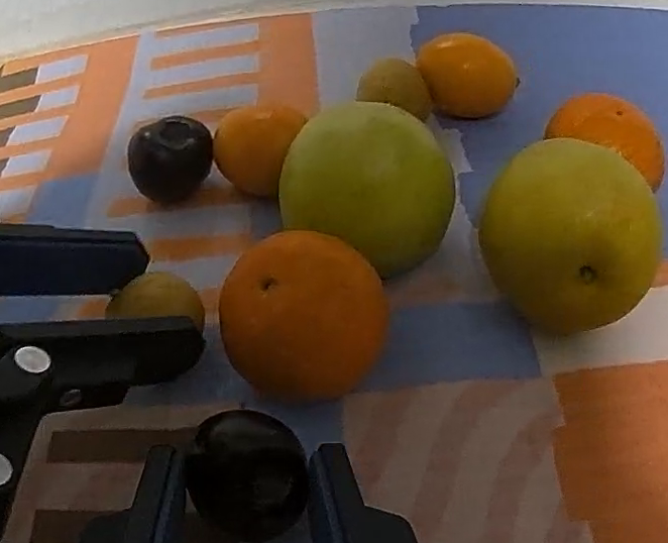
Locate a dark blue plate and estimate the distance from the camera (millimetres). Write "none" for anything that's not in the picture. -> none
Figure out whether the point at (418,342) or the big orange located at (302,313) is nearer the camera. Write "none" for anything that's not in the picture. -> The big orange located at (302,313)
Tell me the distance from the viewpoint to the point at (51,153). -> 240 mm
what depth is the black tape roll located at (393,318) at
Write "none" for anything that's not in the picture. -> none
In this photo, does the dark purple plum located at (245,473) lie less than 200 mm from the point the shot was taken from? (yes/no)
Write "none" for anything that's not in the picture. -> Yes
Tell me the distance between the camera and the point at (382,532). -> 89 mm
